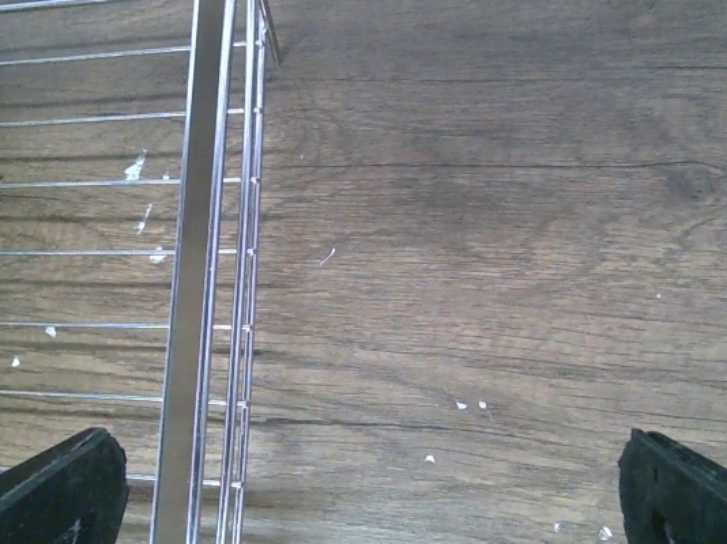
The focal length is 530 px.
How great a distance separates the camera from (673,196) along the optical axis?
0.698 ft

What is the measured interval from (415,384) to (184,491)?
11.7 centimetres

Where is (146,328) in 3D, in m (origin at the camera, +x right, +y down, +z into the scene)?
(-0.099, 0.026, 0.242)

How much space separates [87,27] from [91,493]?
10.53 inches

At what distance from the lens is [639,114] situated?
0.220m

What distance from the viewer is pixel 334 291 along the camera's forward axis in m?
0.230

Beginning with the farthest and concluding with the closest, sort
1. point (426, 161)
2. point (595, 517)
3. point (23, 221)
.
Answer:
1. point (23, 221)
2. point (426, 161)
3. point (595, 517)

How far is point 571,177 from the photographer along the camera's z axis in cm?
22.1

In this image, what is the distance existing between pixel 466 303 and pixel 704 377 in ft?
0.308

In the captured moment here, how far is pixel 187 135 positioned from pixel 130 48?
0.179m

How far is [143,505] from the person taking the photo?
0.230 meters

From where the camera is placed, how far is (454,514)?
20.9 cm

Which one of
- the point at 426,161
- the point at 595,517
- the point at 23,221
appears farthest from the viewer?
the point at 23,221

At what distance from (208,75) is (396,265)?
0.120 m

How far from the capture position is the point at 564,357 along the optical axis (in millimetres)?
211

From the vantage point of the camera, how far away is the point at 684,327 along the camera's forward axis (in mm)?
205

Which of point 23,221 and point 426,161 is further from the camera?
point 23,221

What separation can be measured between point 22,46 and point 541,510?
0.334 meters

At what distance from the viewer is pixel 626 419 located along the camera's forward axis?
0.204 meters

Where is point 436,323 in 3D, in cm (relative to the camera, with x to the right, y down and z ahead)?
(3.0, 2.1, 22.1)

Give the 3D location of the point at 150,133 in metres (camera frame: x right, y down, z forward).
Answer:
(-0.103, -0.067, 0.257)

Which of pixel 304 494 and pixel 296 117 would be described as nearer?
pixel 304 494
